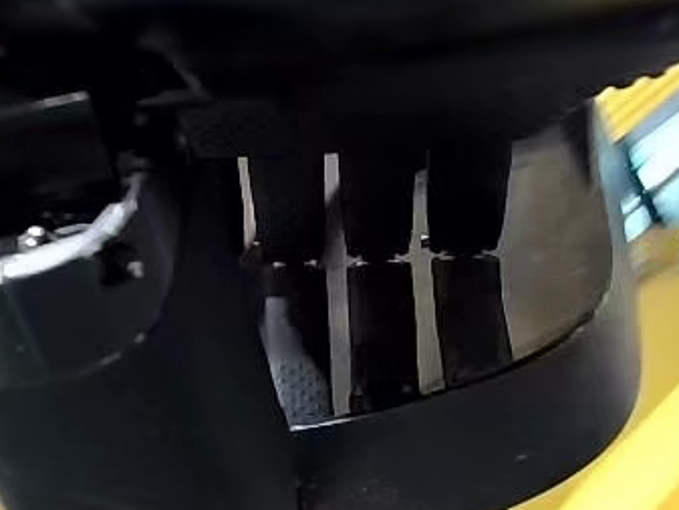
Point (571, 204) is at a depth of 11.2 centimetres.
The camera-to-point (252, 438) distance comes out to 7.0 centimetres.
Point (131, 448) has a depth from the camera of 6.1 centimetres.
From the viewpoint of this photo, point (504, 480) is 9.5 centimetres away.
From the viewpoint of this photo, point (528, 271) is 10.5 centimetres away.
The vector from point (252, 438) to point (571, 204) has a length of 7.2 centimetres.
